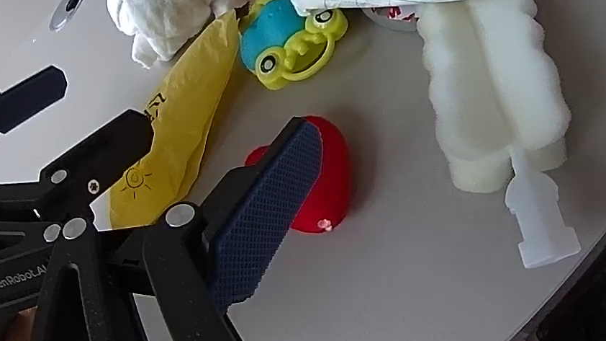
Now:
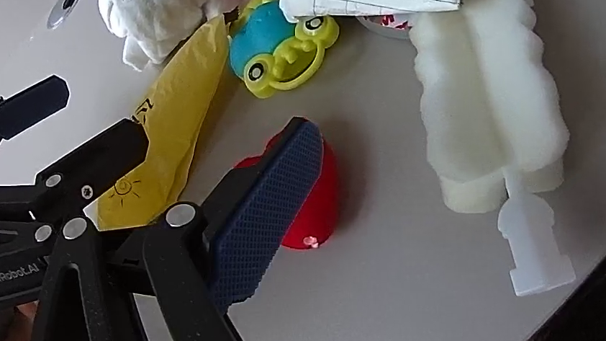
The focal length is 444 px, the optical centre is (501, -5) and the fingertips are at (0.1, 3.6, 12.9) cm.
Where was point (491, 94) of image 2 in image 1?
[497, 78]
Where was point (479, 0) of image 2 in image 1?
out of view
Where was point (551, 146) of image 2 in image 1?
[554, 126]
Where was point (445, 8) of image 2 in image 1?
out of view
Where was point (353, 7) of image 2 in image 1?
out of view
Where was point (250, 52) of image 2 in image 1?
[262, 46]
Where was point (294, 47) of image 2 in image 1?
[304, 40]
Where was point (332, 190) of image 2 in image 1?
[344, 175]
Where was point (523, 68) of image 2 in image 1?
[526, 53]
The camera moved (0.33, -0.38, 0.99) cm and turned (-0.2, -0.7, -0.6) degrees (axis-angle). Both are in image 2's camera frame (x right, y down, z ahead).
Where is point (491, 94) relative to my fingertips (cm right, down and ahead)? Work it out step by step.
Same point in image 1: (497, 78)
Lens distortion: small
Corrected for the turn = (497, 78) rotated by (0.2, 0.7, 0.6) degrees = (502, 76)
Disparity in y = 76 − 94 = -18 px
Pixels from centre = 76 − (-5) = 81 px
Depth = (focal length × move down − pixels from centre × move ahead) / disparity = (444 × (-0.38) − 81 × 0.99) / (-18) = (-168.72 − 80.19) / (-18) = -248.91 / (-18) = 13.8 cm
Right of the camera = (x − centre x) × depth / focal length = (491 − 501) × 13.8 / 444 = -0.3 cm
Down from the camera = (y − centre y) × depth / focal length = (94 − (-5)) × 13.8 / 444 = 3.1 cm
Offset = (right, down, depth) − fingertips = (-0.3, 3.1, 13.8) − (0.1, 3.6, 12.9) = (-0.4, -0.5, 0.9) cm
If I closed now, would that point be between the fingertips? maybe
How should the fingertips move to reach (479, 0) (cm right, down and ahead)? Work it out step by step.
Same point in image 1: out of view, so can't triangulate
Depth ≈ 16.1 cm
Right of the camera = (x − centre x) × depth / focal length = (479 − 501) × 16.1 / 444 = -0.8 cm
Down from the camera = (y − centre y) × depth / focal length = (0 − (-5)) × 16.1 / 444 = 0.2 cm
Offset = (right, down, depth) − fingertips = (-0.8, 0.2, 16.1) − (0.1, 3.6, 12.9) = (-0.9, -3.4, 3.2) cm
If I closed now, would that point be between the fingertips? no
